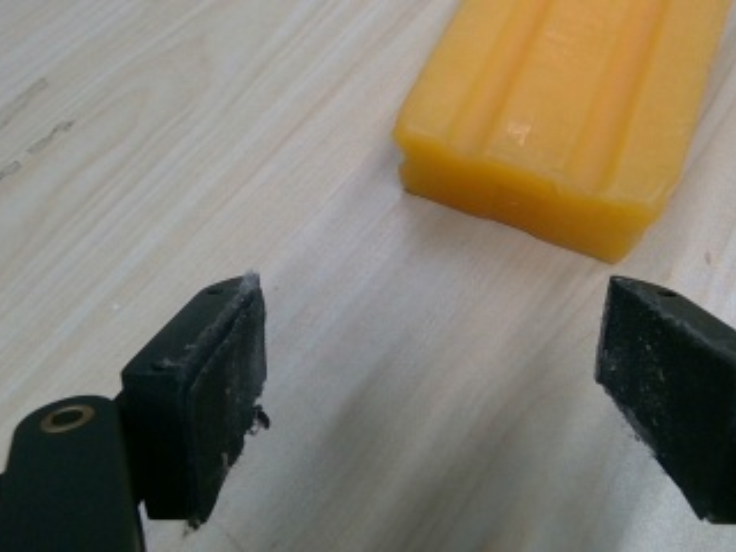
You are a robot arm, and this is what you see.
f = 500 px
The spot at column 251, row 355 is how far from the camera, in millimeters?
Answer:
Maybe 92 mm.
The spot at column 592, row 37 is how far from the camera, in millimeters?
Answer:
Maybe 131 mm.
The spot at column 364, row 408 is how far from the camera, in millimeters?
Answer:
Maybe 132 mm.
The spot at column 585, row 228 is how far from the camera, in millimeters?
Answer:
Maybe 126 mm.
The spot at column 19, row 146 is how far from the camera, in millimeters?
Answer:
Maybe 184 mm.
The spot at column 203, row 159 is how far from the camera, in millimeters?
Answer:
Maybe 171 mm.
